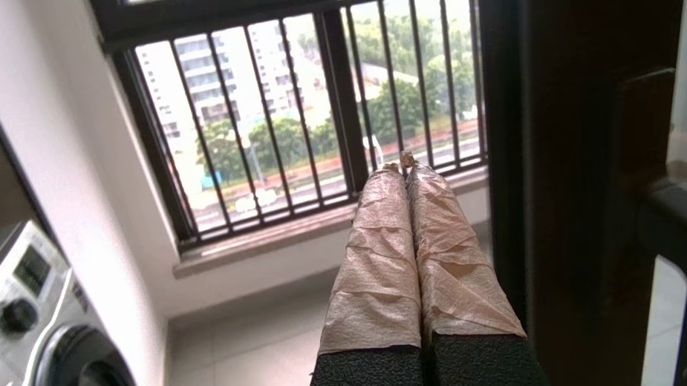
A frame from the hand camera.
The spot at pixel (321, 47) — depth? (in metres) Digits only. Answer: 1.852
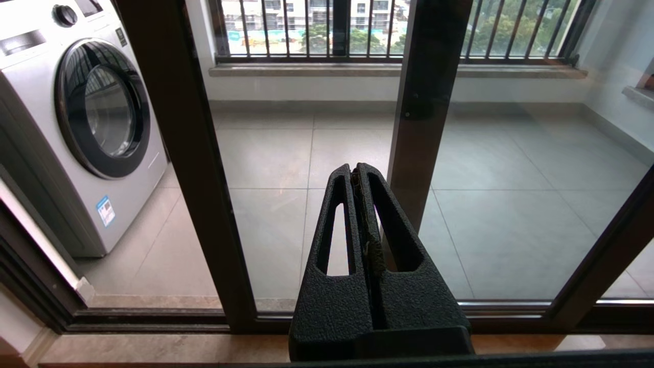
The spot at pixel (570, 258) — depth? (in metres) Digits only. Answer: 0.730
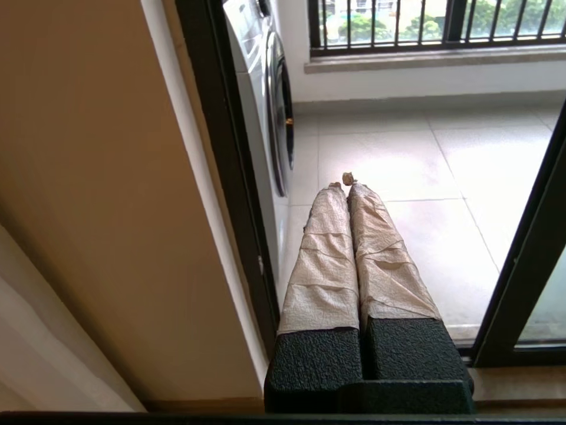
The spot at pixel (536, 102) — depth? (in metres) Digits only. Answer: 2.138
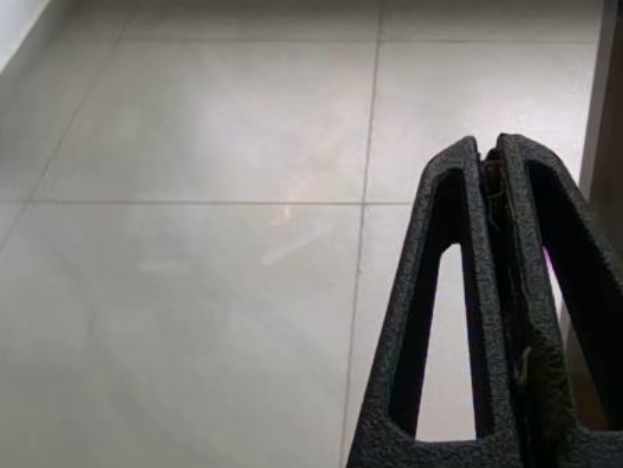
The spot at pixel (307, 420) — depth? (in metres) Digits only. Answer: 1.293
